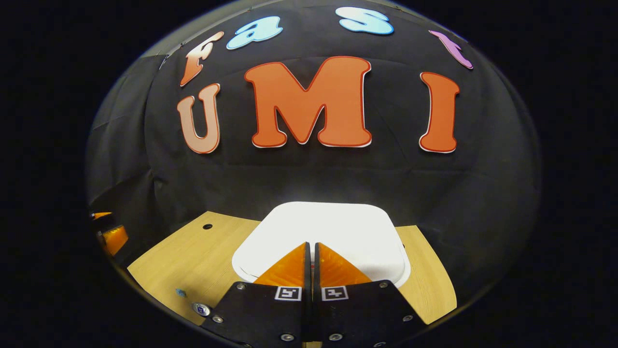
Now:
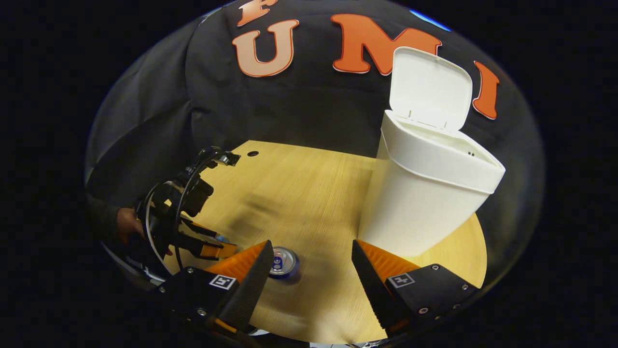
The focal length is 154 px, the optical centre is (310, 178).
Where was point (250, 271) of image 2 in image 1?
on the gripper
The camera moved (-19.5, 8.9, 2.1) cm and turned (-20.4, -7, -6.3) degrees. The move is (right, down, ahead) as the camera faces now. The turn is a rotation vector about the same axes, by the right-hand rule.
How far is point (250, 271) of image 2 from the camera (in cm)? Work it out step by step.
In image 1: it moves with the camera, so can't triangulate
Depth by eye ≈ 7.9 cm
